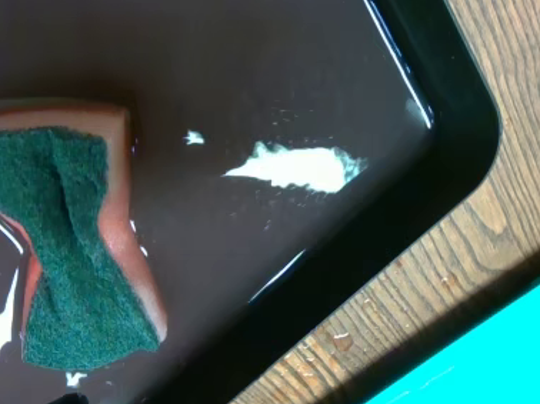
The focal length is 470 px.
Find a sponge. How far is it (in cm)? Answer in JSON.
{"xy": [39, 159], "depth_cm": 14.0}
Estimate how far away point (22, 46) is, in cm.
14.9
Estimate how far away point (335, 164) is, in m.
0.20
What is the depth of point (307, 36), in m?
0.18
